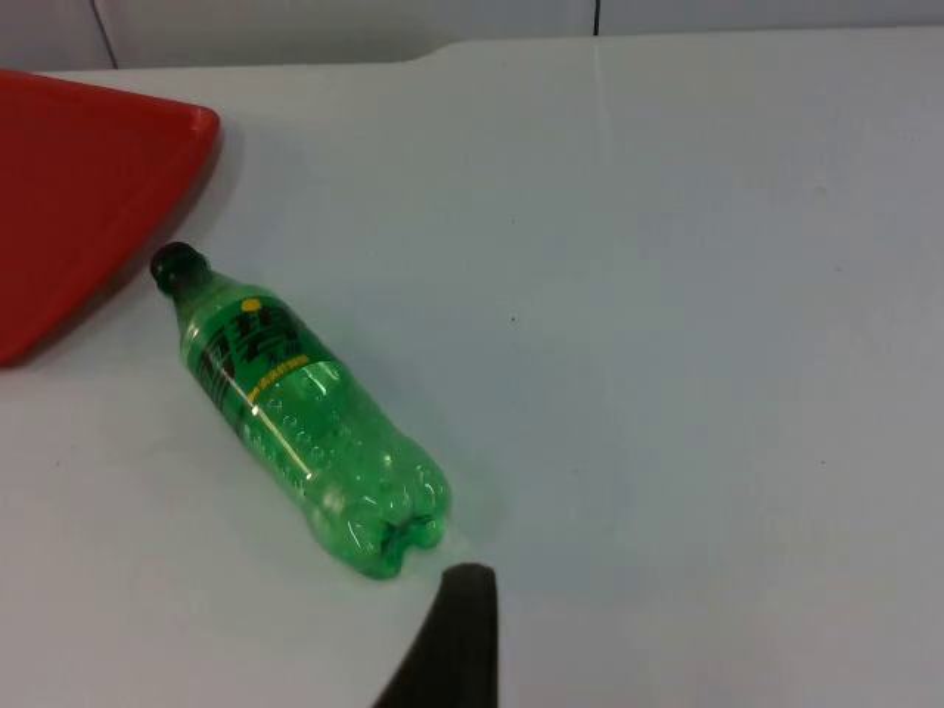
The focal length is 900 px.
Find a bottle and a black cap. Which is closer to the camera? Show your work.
Bottle: at (372, 494), depth: about 40.8 cm
Black cap: at (174, 258), depth: about 52.0 cm
Compare the depths: 40.8 < 52.0
Closer: bottle
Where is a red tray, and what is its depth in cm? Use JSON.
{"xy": [96, 161], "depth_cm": 63.5}
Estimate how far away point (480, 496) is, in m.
0.45
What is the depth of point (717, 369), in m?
0.50
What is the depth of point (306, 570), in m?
0.43
